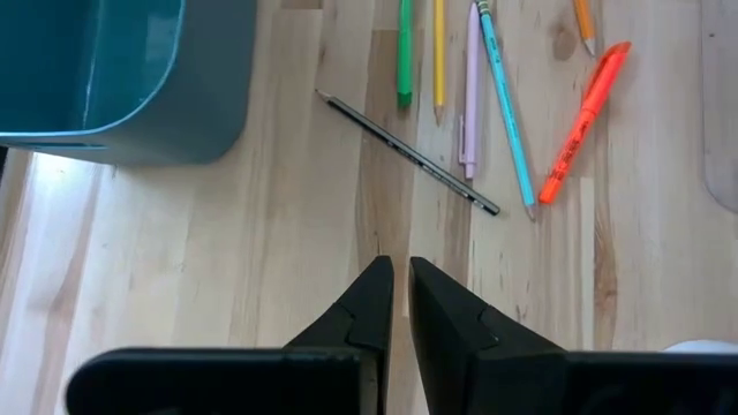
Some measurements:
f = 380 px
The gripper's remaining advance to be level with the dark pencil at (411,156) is 190 millimetres.
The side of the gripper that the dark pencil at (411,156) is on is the right.
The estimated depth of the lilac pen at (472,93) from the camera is 290 millimetres.
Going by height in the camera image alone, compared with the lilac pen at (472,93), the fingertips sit lower.
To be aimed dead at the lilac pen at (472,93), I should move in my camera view up.
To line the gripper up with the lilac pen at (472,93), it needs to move 67 millimetres right.
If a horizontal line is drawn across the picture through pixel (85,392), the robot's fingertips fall above it.
